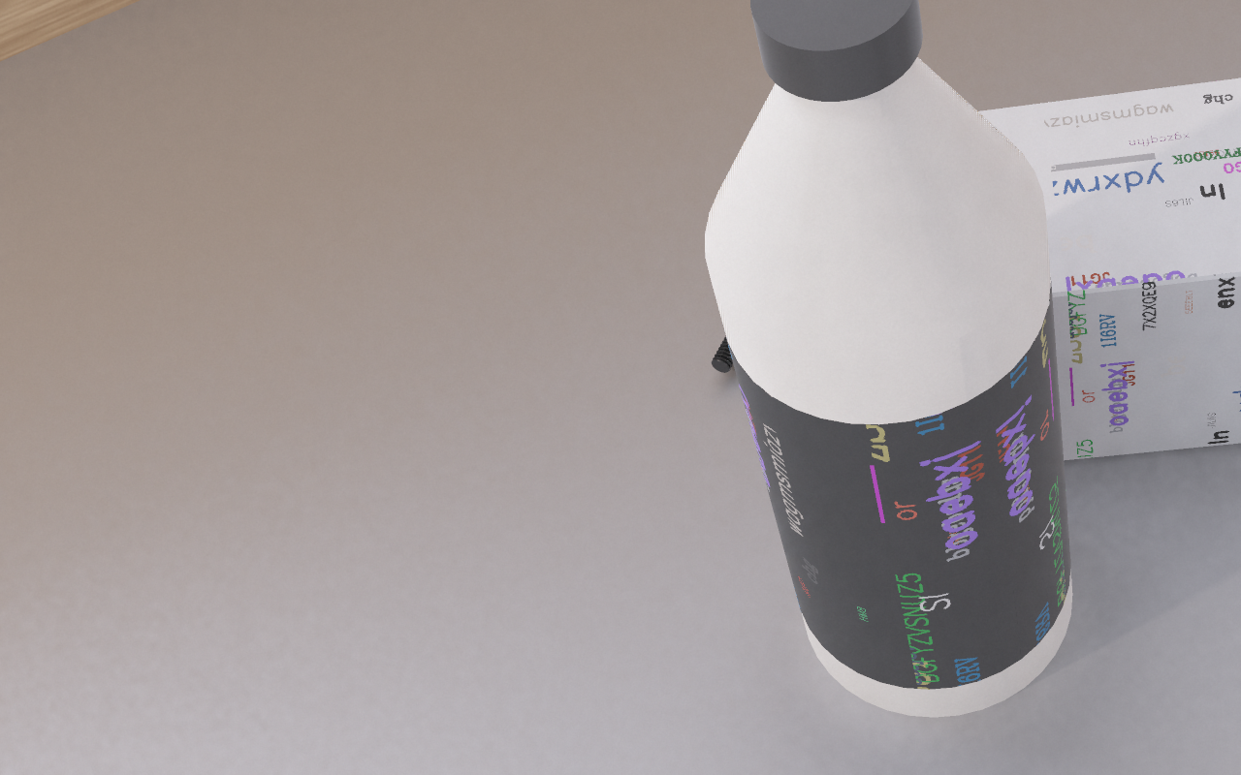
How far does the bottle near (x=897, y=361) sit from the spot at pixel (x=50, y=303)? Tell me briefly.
35.8 centimeters

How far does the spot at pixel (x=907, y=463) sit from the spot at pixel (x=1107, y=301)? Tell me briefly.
9.9 centimeters

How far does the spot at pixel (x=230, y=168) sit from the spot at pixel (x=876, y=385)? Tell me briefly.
34.2 centimeters

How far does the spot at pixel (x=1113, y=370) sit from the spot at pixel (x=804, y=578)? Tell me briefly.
9.9 centimeters

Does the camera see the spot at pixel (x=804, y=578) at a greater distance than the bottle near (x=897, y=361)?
Yep

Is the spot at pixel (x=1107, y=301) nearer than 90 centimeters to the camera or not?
Yep

